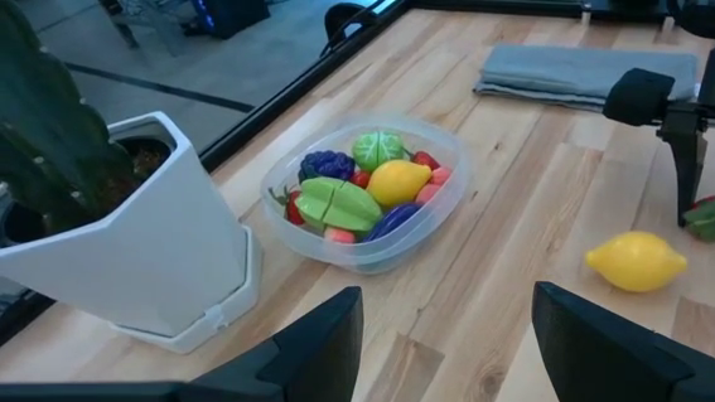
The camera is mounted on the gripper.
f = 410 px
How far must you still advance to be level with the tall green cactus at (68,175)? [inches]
5.5

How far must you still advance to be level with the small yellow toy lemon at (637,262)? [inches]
6.4

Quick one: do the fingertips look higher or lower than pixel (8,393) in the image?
higher

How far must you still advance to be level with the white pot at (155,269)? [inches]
5.7

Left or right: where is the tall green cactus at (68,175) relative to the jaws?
left

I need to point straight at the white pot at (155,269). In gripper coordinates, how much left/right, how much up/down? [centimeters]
17.7 left; 5.9 down

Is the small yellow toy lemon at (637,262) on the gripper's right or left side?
right

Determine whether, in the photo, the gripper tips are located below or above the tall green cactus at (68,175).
below

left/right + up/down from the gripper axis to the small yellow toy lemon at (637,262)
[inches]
5.9 right; 2.5 down

